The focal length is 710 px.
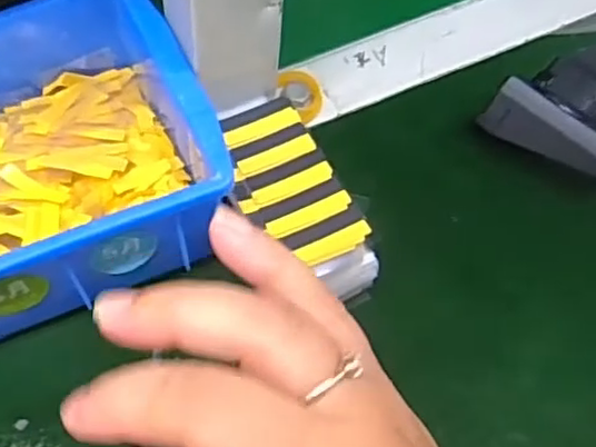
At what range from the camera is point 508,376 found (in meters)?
0.31

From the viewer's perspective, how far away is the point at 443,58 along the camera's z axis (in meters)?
0.40

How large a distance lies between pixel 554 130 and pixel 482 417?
0.14m

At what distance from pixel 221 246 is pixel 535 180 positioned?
22.4 centimetres

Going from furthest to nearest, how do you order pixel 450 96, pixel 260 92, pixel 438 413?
pixel 450 96
pixel 260 92
pixel 438 413

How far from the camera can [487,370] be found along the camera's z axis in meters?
0.31

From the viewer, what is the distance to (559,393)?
309mm

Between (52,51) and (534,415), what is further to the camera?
(52,51)

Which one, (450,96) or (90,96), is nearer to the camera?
(90,96)

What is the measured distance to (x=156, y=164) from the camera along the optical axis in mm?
319

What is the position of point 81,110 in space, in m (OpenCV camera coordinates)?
(-0.105, -0.055, 0.339)

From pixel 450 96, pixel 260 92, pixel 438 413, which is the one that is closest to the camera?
pixel 438 413

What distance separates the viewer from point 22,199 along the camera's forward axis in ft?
1.03

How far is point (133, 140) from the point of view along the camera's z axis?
33.3 cm

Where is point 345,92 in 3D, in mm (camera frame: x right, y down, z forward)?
(24, -70, 389)

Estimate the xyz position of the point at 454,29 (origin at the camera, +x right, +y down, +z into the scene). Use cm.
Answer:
(8.7, -10.9, 41.7)

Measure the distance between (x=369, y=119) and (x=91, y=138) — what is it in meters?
0.14

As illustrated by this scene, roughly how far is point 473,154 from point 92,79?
0.20 m

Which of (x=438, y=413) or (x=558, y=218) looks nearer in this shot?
(x=438, y=413)

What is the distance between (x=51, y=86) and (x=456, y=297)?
221 mm

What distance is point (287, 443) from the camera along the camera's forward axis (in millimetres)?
150

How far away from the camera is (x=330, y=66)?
1.314ft

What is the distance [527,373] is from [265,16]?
189 mm
